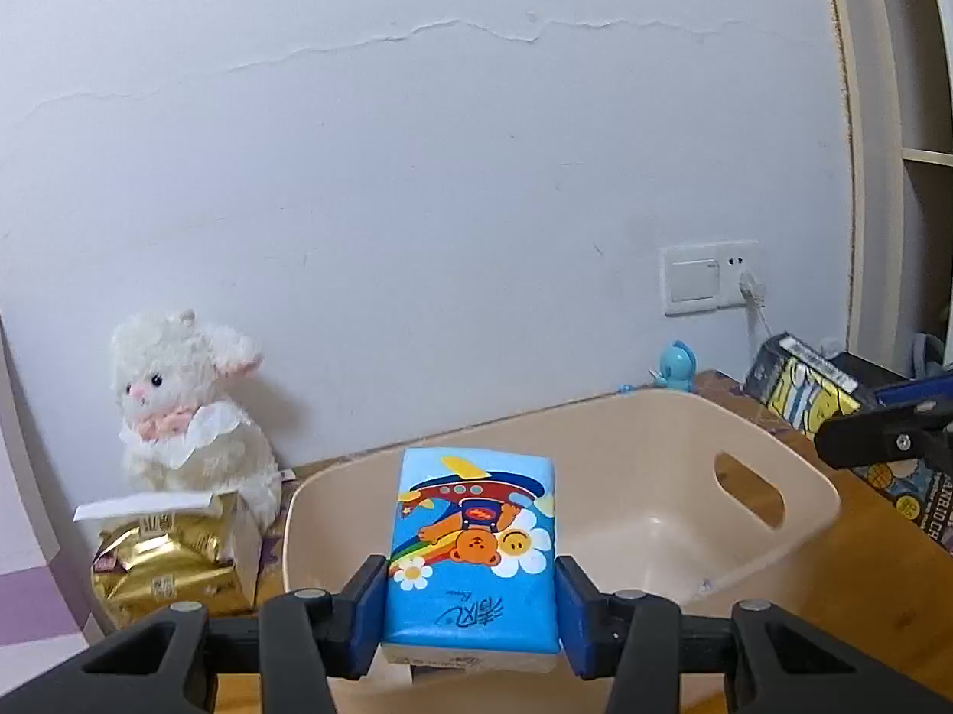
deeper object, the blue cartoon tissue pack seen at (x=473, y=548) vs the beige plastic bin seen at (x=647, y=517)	the beige plastic bin
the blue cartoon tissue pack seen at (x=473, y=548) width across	4.2cm
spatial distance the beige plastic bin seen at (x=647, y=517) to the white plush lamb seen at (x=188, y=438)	40.1cm
